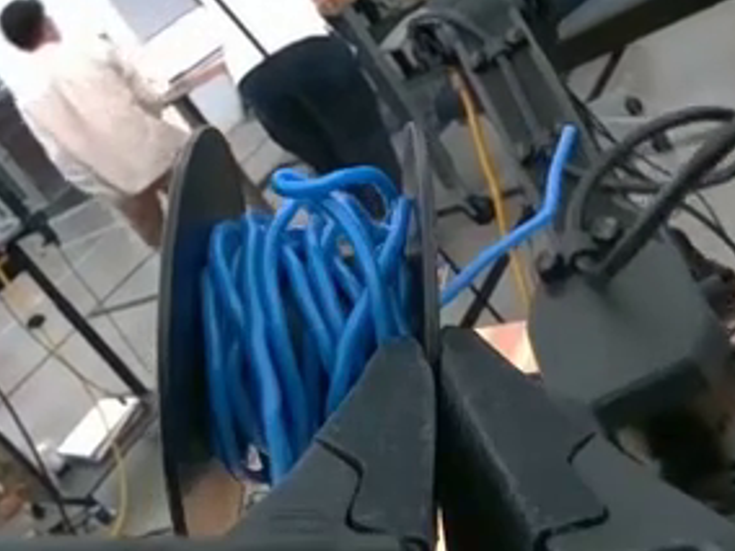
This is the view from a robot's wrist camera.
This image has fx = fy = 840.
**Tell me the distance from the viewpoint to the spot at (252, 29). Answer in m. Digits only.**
2.578

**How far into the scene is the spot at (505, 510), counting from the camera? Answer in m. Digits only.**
0.069

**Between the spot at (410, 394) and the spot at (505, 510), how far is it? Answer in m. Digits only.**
0.017

